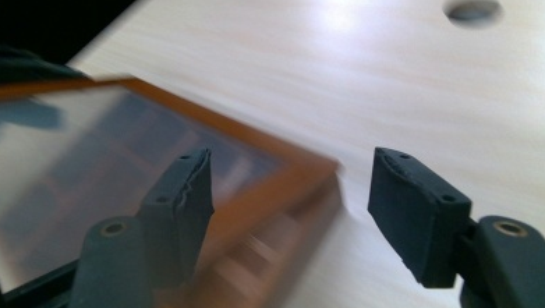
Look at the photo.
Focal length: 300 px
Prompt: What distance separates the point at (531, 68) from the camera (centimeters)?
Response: 26.1 centimeters

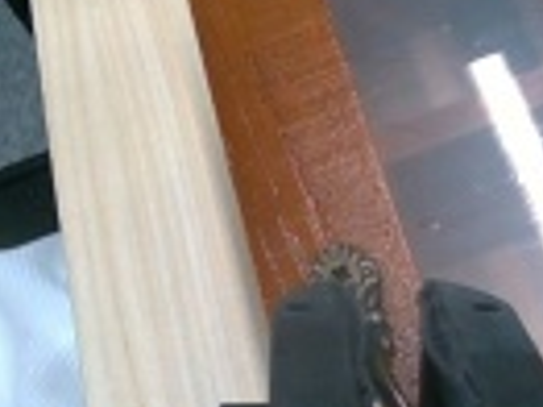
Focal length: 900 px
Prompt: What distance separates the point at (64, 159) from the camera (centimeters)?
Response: 26.6 centimeters

